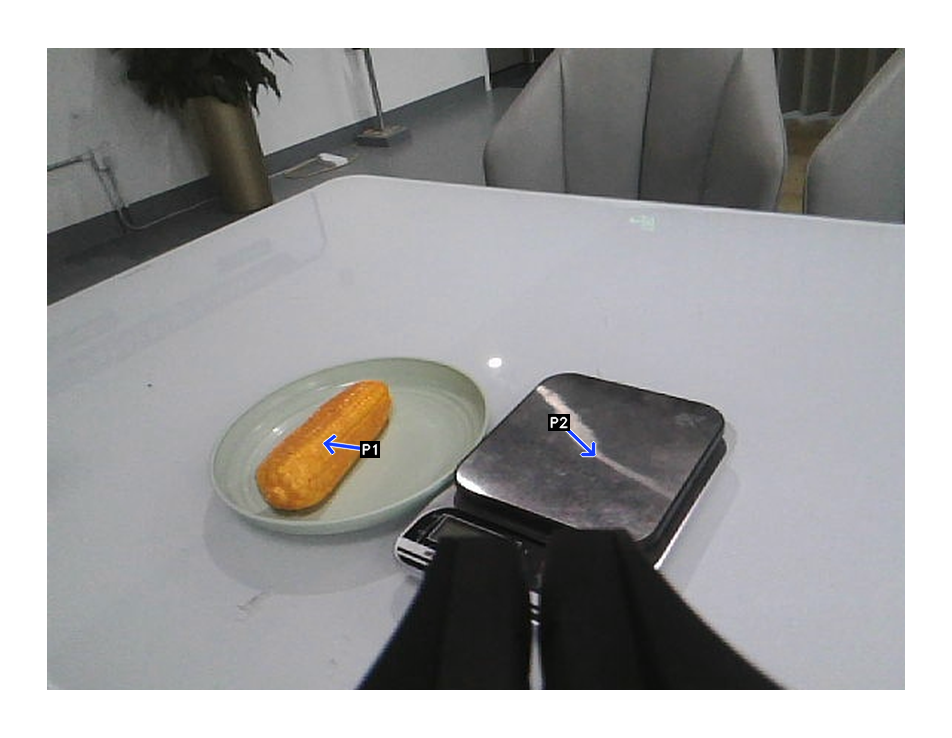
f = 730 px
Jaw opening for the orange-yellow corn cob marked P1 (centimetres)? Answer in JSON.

{"answer_cm": 4.6}

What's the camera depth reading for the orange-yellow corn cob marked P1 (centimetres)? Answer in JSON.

{"answer_cm": 49.3}

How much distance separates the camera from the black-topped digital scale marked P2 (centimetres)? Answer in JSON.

{"answer_cm": 45.3}

